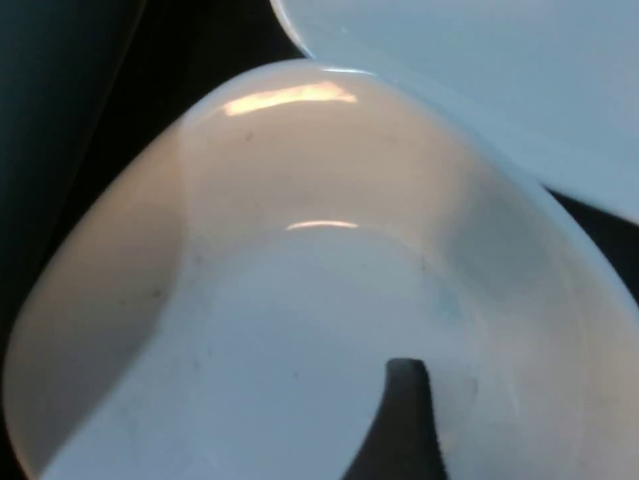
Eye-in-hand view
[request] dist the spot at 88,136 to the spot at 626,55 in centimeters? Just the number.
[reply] 12.8
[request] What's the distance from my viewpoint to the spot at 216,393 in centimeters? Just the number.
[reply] 13.7
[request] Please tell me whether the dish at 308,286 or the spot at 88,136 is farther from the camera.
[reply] spot at 88,136
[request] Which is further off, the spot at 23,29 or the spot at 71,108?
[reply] spot at 71,108
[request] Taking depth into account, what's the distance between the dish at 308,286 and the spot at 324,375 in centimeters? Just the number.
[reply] 2.0
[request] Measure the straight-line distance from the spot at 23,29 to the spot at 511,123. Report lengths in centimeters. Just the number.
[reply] 9.9
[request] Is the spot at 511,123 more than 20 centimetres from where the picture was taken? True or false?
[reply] false
